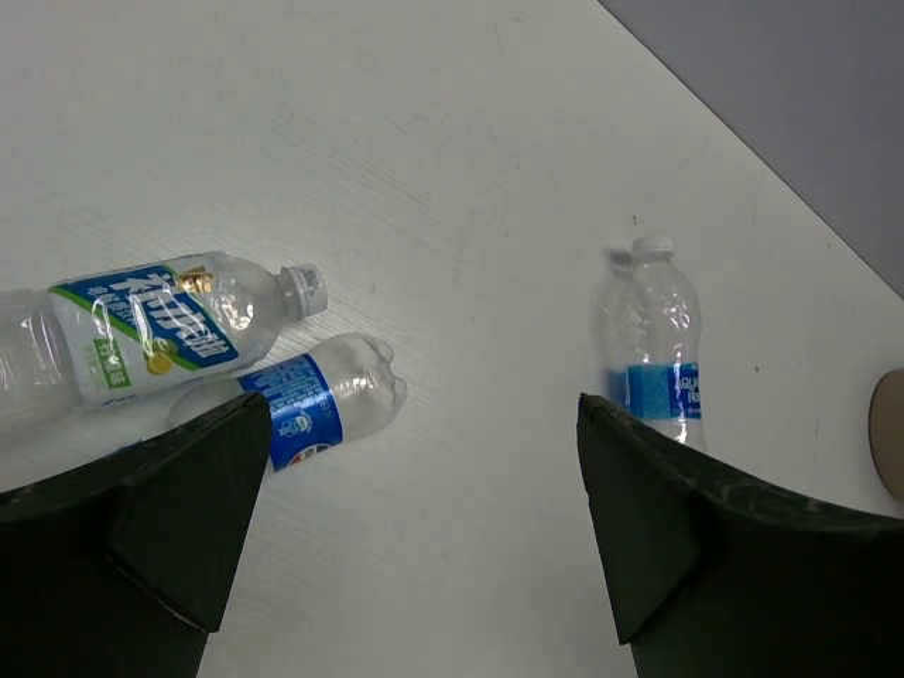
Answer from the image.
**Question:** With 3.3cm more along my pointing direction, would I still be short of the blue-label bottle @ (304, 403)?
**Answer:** Yes

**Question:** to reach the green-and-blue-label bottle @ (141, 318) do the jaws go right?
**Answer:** No

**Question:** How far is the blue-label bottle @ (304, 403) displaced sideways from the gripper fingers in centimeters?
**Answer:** Left by 6.8cm

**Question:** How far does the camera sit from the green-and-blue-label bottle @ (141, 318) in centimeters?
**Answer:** ~25.7cm

